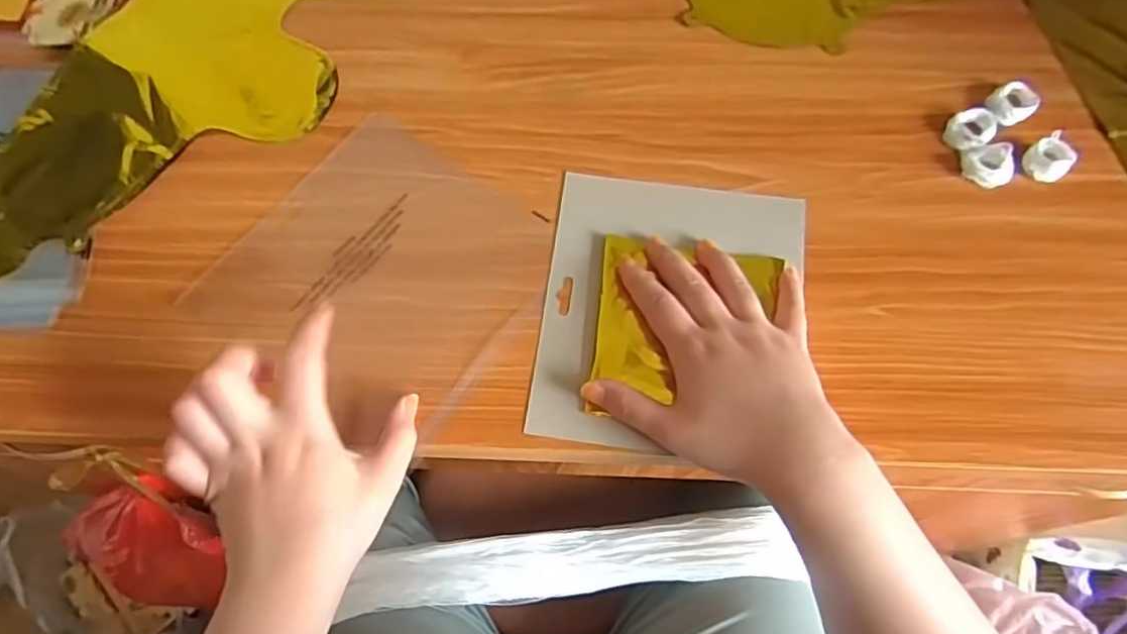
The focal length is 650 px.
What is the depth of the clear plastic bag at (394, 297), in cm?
42.6
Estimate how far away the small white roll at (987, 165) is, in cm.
43.9
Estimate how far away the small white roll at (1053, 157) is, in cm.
43.9
